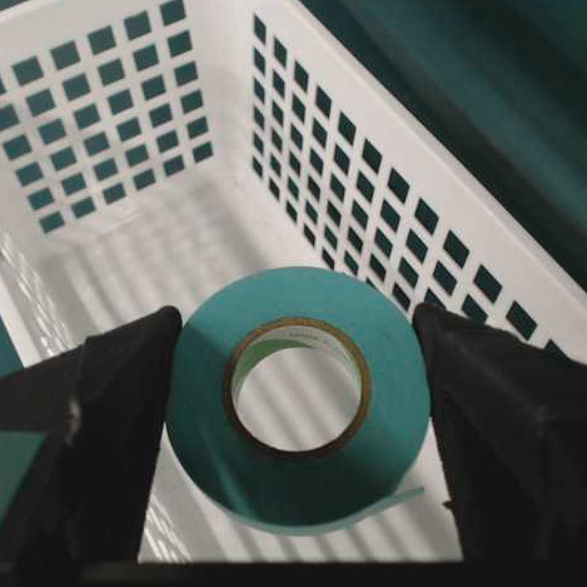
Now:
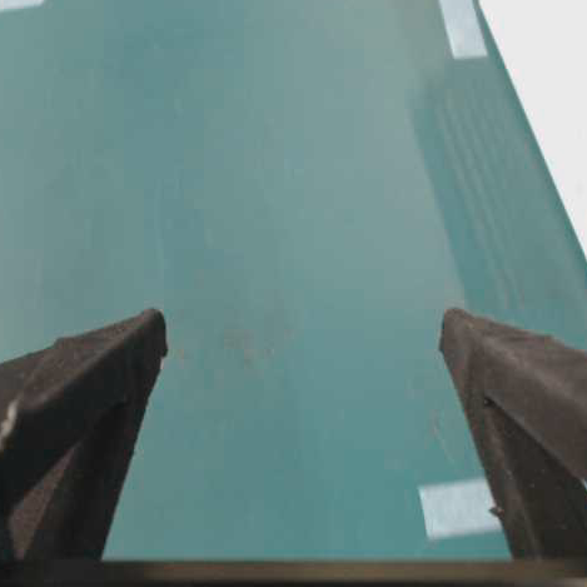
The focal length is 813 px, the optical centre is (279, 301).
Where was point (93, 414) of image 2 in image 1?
on the gripper
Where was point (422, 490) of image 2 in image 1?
out of view
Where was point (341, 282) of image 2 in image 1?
out of view
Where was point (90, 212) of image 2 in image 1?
out of view
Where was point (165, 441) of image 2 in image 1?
out of view
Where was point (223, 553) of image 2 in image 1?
out of view
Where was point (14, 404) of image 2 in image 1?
on the gripper
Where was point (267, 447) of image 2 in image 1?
out of view
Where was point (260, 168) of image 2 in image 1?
out of view
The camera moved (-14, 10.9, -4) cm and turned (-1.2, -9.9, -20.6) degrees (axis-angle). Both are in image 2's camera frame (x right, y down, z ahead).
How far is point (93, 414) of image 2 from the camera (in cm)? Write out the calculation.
In image 1: it moves with the camera, so can't triangulate
Depth by eye ≈ 11.7 cm
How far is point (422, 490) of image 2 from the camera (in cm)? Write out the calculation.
In image 1: out of view, so can't triangulate
Depth by eye ≈ 29.6 cm
